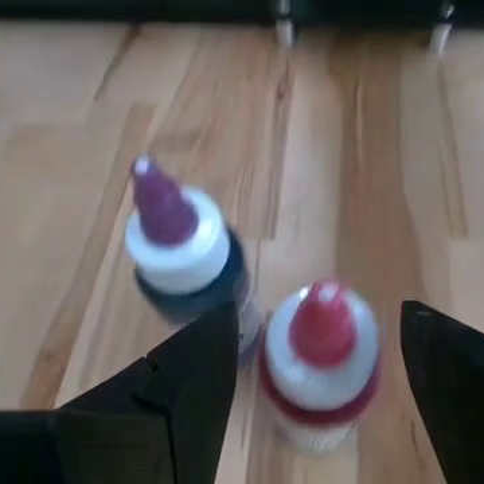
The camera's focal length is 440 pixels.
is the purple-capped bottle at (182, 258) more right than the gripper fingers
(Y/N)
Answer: N.
